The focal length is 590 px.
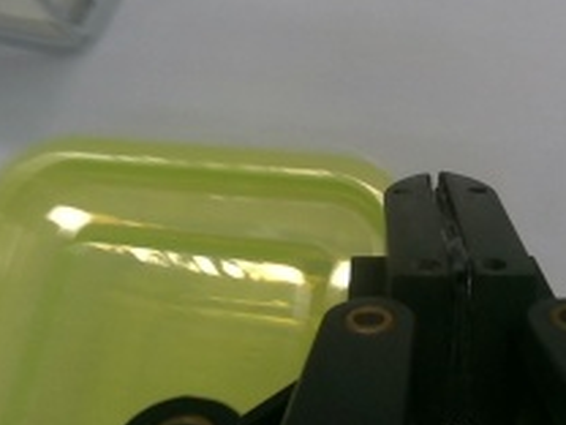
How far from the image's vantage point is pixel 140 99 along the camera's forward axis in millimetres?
222

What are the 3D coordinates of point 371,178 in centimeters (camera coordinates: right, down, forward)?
(2.9, -1.1, 19.1)

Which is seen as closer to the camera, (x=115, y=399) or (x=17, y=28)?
(x=115, y=399)

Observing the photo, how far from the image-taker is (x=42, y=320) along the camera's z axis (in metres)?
0.202

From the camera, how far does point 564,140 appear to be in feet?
0.602

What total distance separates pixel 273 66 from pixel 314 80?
0.016 m

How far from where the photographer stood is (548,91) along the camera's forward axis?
191mm

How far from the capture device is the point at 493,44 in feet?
0.659

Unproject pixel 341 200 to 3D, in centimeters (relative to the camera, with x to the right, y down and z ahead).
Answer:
(2.0, -0.4, 19.2)

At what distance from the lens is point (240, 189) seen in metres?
0.201

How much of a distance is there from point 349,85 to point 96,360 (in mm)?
120

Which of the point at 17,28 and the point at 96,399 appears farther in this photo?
the point at 17,28

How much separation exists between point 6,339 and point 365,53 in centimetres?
15.0

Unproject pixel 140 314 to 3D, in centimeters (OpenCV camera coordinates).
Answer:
(-4.3, 3.1, 19.4)

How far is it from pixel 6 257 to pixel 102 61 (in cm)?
7.7

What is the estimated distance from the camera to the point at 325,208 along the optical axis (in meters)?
0.194

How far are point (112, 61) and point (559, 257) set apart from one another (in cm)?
17.3

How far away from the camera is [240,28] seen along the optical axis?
0.224 m

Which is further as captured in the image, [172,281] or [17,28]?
[17,28]

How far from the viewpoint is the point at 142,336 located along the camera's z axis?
0.629 ft

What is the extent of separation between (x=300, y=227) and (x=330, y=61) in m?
0.063
